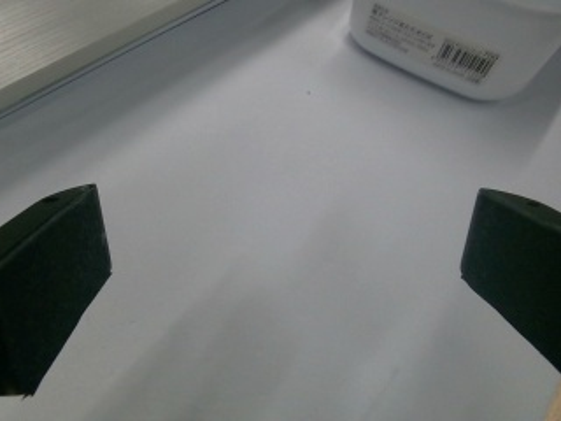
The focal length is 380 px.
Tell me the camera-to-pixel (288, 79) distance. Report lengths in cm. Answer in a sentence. Pixel (288, 79) sits 21.3 cm from the camera.
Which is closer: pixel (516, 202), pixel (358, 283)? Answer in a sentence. Weighing pixel (516, 202) against pixel (358, 283) for camera distance, the nearer is pixel (516, 202).
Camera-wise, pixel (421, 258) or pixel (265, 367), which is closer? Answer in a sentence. For pixel (421, 258) versus pixel (265, 367), closer to the camera is pixel (265, 367).
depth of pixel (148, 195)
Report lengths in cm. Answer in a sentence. The z-distance from the camera to pixel (148, 195) is 16.4 cm.
